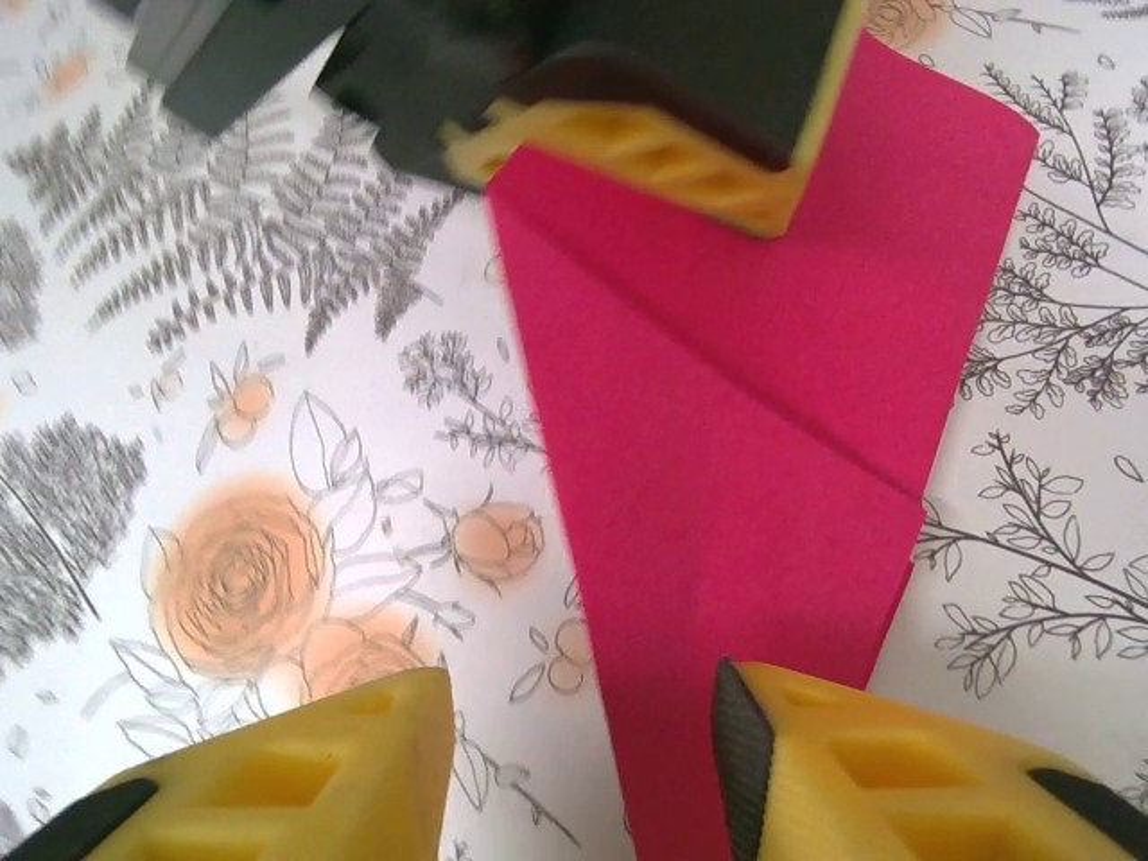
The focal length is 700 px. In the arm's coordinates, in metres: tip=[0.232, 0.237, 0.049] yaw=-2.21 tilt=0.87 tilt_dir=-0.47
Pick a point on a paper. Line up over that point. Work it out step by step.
Paper: pixel (743, 452)
Spot straight below the gripper: (624, 706)
Gap right in the picture ≈ 0.025 m
Gap up in the picture ≈ 0.043 m
Picture right, in the arm's axes = (cos(yaw), sin(yaw)) = (cos(-2.21), sin(-2.21)) = (-0.597, -0.803)
Picture up, in the arm's axes = (-sin(yaw), cos(yaw)) = (0.803, -0.597)
Move = gap right × picture right + gap up × picture up = 0.025 × (-0.597, -0.803) + 0.043 × (0.803, -0.597) = (0.020, -0.046) m
Goal = tip + move = (0.232, 0.237) + (0.020, -0.046) = (0.252, 0.191) m
Length of the move = √(0.020² + (-0.046)²) = 0.050 m
Lined up before the move (within 0.02 m)? 0.050 ≥ 0.02, so no
